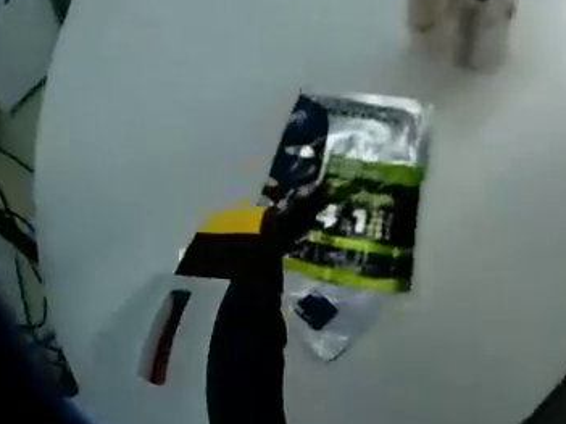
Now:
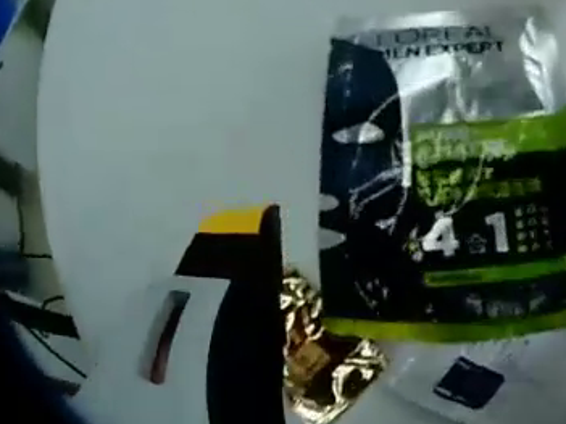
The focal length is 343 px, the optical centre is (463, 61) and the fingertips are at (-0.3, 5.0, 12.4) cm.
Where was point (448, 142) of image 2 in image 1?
[347, 167]
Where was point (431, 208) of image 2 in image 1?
[328, 199]
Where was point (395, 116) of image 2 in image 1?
[322, 146]
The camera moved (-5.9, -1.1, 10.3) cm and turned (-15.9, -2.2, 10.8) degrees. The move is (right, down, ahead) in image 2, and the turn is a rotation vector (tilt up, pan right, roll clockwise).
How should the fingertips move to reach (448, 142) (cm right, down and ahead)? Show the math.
In image 1: (347, 167)
Lens distortion: too large to triangulate
Depth by eye ≈ 14.7 cm
Right of the camera = (x - centre x) * depth / focal length = (448 - 463) * 14.7 / 343 = -0.6 cm
Down from the camera = (y - centre y) * depth / focal length = (142 - 61) * 14.7 / 343 = 3.5 cm
Offset = (right, down, depth) - fingertips = (-0.6, 3.5, 14.7) - (-0.3, 5.0, 12.4) = (-0.3, -1.5, 2.3) cm
If I closed now, would that point be between the fingertips? no
